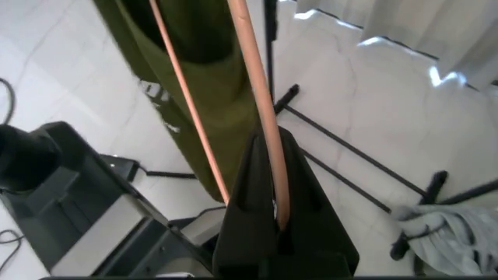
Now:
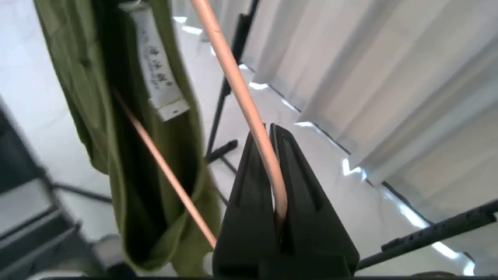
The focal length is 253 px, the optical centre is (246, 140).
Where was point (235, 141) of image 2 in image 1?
[296, 87]
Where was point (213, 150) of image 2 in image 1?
[276, 101]
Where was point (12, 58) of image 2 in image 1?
[78, 74]
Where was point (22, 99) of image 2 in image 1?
[98, 108]
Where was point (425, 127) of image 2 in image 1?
out of view
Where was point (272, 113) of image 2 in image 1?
[329, 43]
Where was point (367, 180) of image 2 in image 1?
[468, 85]
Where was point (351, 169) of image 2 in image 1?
[442, 77]
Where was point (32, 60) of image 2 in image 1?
[92, 70]
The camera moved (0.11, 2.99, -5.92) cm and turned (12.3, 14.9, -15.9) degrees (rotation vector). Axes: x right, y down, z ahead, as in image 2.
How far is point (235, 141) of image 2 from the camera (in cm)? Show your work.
In image 1: (296, 87)
Lens distortion: small
Without the rotation = (296, 87) rotated by (-12.3, -14.9, 15.9) degrees = (235, 148)
Disparity in y = 148 - 141 = 7 px, too small to triangulate
Depth ~ 134.5 cm
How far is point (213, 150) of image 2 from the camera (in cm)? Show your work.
In image 1: (276, 101)
Lens distortion: small
Without the rotation = (276, 101) rotated by (-12.3, -14.9, 15.9) degrees = (212, 156)
Disparity in y = 156 - 150 = 6 px, too small to triangulate
Depth ~ 131.3 cm
